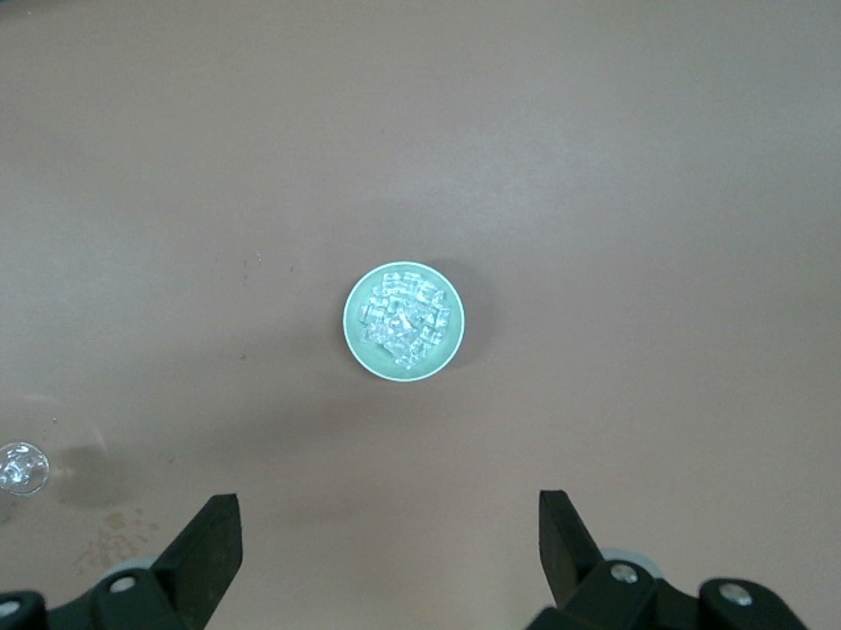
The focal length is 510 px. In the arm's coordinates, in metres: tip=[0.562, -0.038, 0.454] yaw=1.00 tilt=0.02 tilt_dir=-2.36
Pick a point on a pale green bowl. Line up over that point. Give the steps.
Pale green bowl: at (352, 330)
Spot straight below the gripper: (417, 327)
Error right in the image: about -0.074 m
Error up in the image: about -0.002 m
Image right, in the arm's axes = (cos(yaw), sin(yaw)) = (cos(1.00), sin(1.00)) = (0.540, 0.841)
Image up, in the arm's axes = (-sin(yaw), cos(yaw)) = (-0.841, 0.540)
Move = error right * image right + error up * image up = -0.074 * (0.540, 0.841) + (-0.002) * (-0.841, 0.540) = (-0.038, -0.063) m
Target = tip + move = (0.562, -0.038) + (-0.038, -0.063) = (0.524, -0.101) m
Length of the move = sqrt((-0.038)^2 + (-0.063)^2) = 0.074 m
Already lined up (within 0.02 m)? 0.074 >= 0.02, so no
